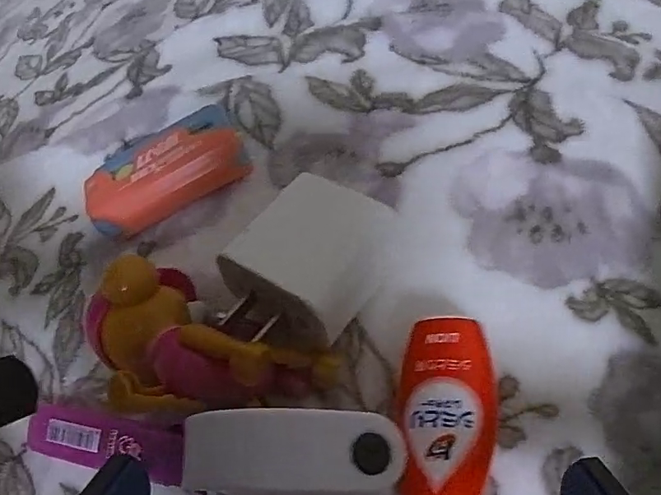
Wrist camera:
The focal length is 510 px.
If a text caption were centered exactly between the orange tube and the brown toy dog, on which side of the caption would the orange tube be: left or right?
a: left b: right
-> b
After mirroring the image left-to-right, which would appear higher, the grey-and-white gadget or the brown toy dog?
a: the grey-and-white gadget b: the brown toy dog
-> b
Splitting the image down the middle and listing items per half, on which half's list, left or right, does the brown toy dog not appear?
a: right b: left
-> a
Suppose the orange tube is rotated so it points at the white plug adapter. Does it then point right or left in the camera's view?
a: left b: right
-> a
